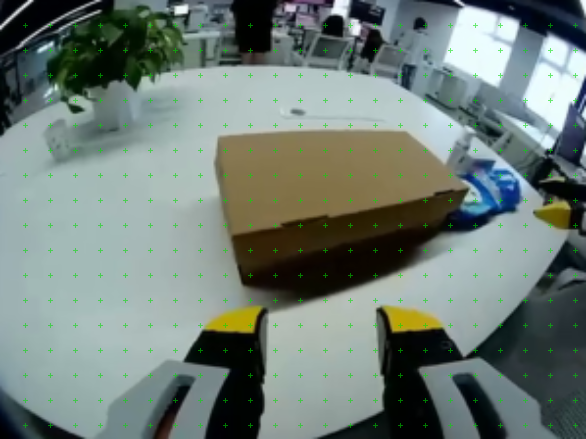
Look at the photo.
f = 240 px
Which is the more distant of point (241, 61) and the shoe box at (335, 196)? It would be point (241, 61).
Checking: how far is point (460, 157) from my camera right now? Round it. Its depth is about 40 cm.
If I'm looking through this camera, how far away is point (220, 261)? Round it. I'd say 27 cm.
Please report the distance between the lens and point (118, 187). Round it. Close to 33 cm.
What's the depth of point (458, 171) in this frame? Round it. Its depth is about 42 cm.
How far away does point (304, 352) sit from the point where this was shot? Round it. Its depth is about 20 cm.
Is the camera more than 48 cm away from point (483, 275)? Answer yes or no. no
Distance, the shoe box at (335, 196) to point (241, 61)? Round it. It comes to 293 cm.
